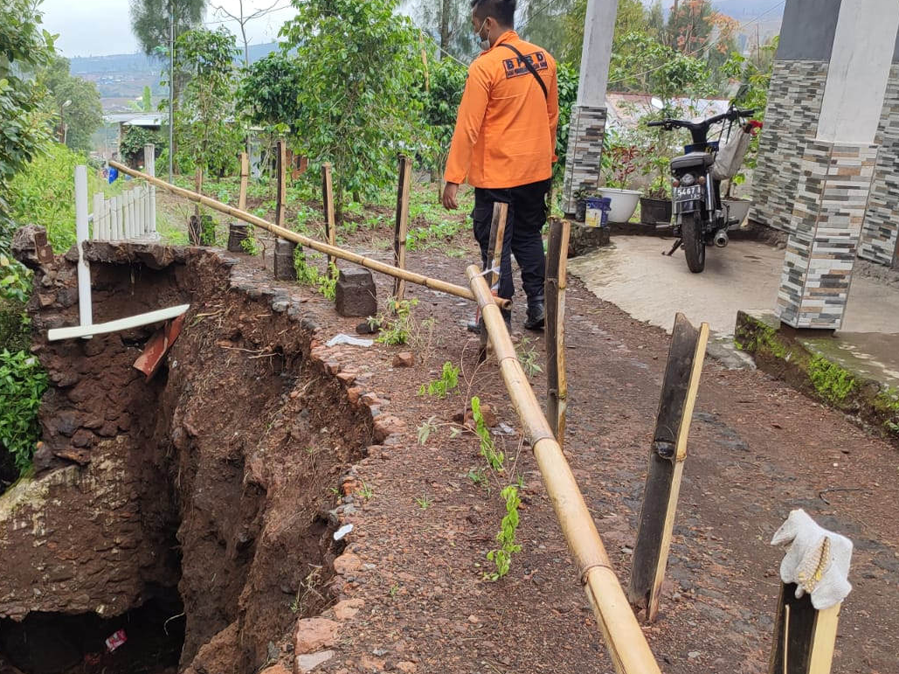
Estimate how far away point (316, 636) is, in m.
2.938
